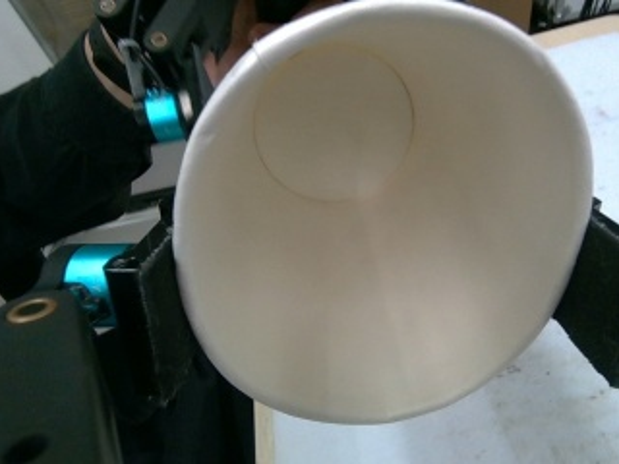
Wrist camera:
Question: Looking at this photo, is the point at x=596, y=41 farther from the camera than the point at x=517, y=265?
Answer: Yep.

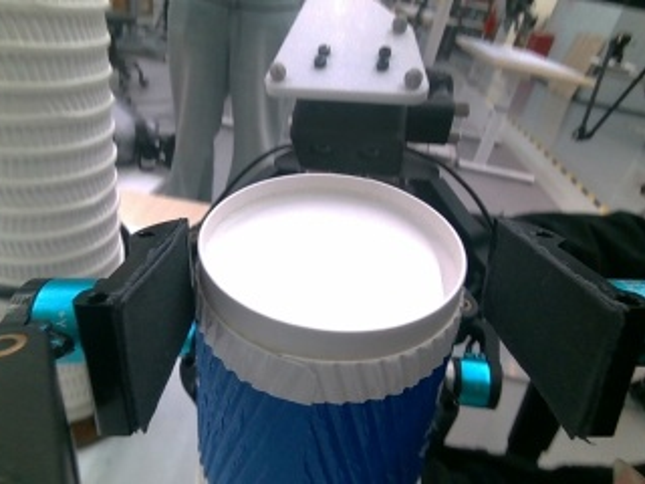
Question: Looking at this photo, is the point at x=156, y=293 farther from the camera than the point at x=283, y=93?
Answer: Nope.

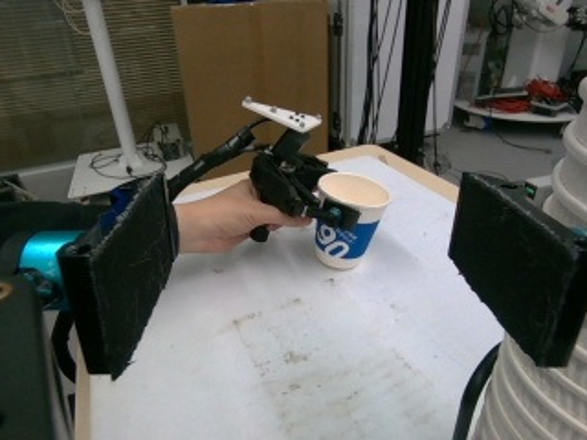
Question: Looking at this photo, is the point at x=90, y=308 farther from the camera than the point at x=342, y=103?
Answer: Nope.

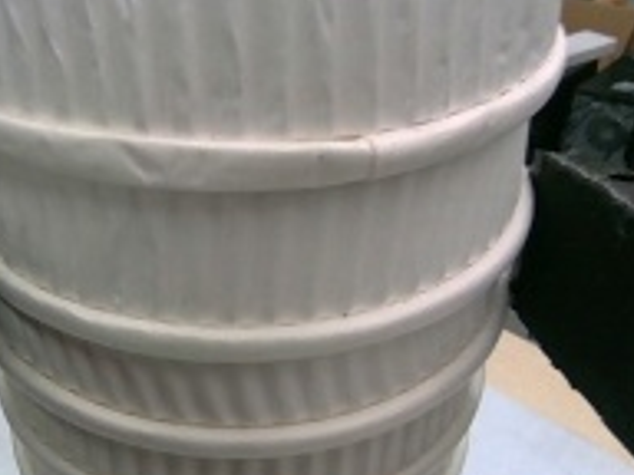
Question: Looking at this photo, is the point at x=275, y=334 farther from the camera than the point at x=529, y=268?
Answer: Nope.

